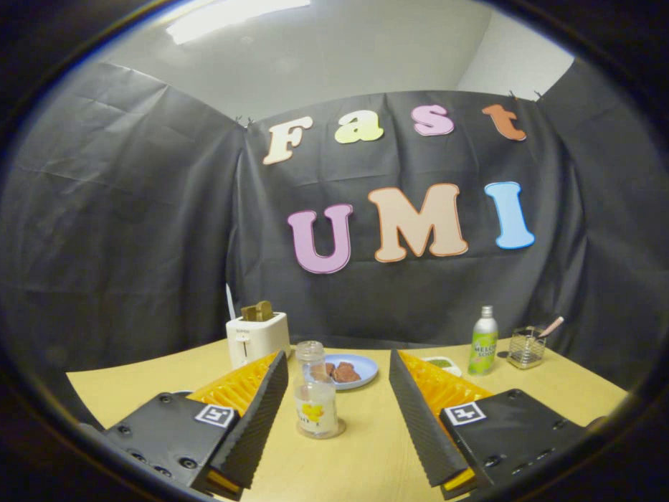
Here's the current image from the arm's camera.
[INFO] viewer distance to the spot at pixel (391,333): 0.82 m.
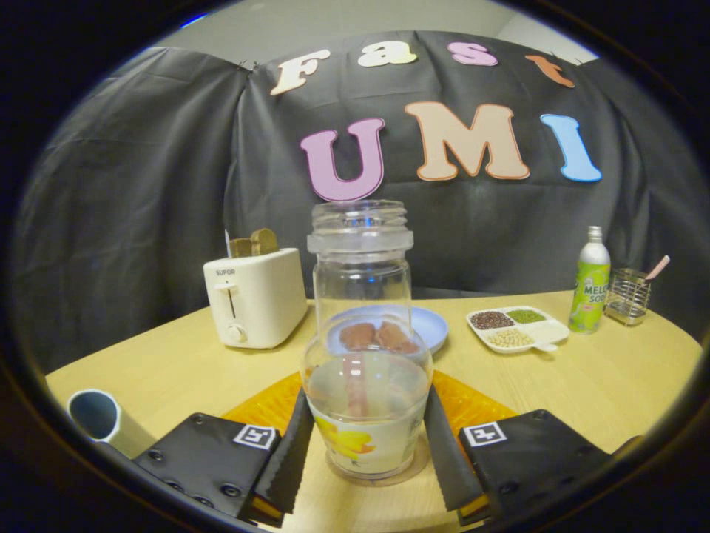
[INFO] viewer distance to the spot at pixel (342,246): 0.09 m.
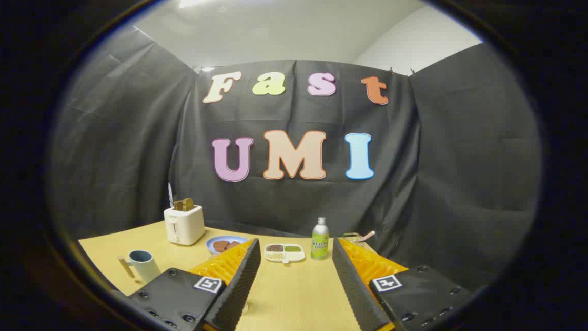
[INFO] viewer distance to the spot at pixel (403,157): 0.85 m.
